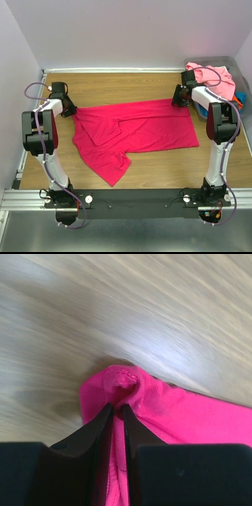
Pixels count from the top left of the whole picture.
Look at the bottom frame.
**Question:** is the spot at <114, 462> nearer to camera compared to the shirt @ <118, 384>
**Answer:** No.

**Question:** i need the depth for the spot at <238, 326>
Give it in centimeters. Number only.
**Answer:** 16.5

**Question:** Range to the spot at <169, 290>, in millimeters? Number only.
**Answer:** 139

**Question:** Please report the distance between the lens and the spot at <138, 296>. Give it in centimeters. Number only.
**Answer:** 13.5

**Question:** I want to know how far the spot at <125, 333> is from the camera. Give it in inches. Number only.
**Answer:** 5.5

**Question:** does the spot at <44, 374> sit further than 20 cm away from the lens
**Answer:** No.

